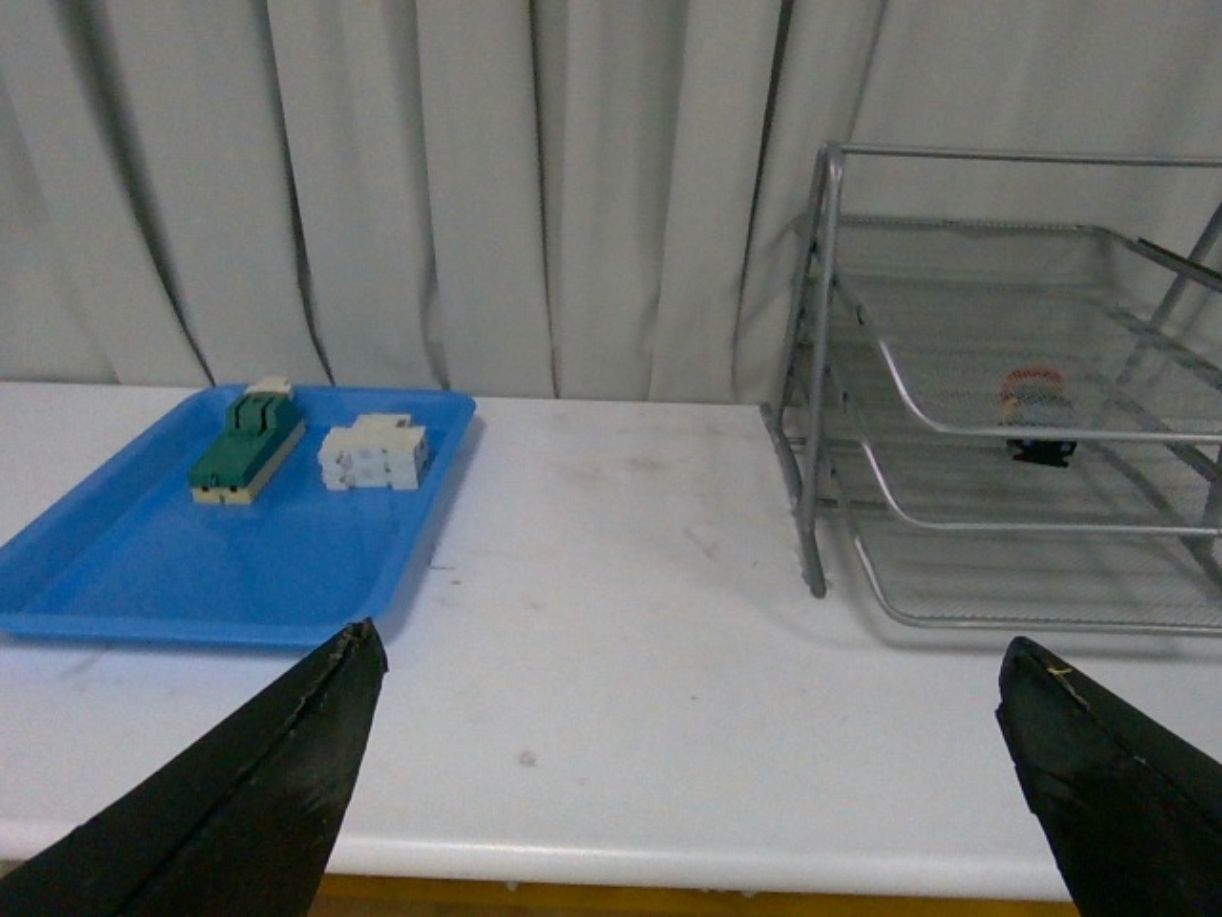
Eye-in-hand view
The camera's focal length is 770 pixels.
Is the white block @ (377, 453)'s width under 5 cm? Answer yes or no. No
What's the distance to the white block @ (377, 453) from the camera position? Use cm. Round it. Approximately 60 cm
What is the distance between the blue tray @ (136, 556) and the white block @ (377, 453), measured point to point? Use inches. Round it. Approximately 7 in
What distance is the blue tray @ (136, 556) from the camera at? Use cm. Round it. Approximately 53 cm
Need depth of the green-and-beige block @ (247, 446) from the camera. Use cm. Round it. Approximately 61 cm
